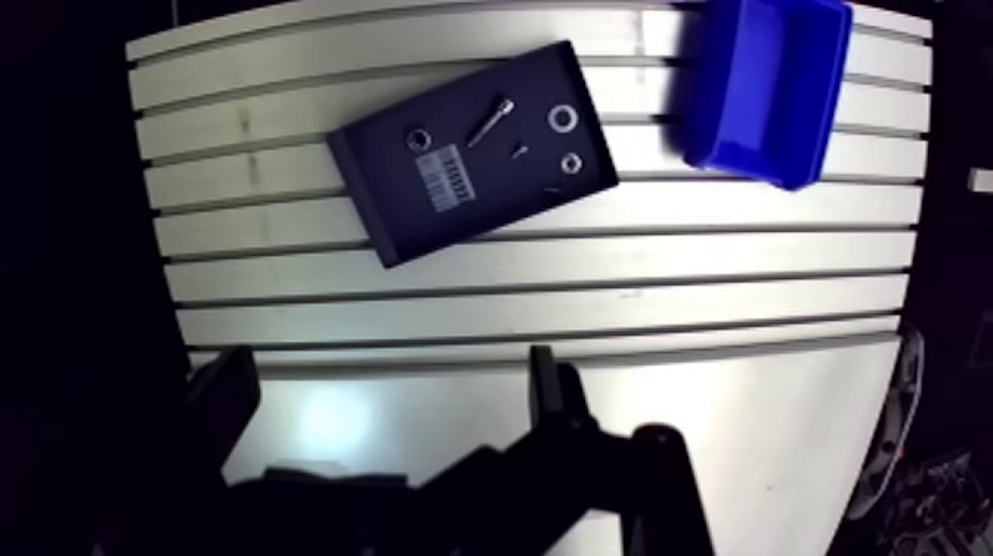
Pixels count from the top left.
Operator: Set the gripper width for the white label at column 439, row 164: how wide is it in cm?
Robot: 3.6 cm.
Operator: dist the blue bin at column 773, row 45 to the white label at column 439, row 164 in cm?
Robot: 31.8 cm.
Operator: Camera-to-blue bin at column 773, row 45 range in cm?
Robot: 42.3 cm.
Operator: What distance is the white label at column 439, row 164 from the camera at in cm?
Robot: 46.5 cm.
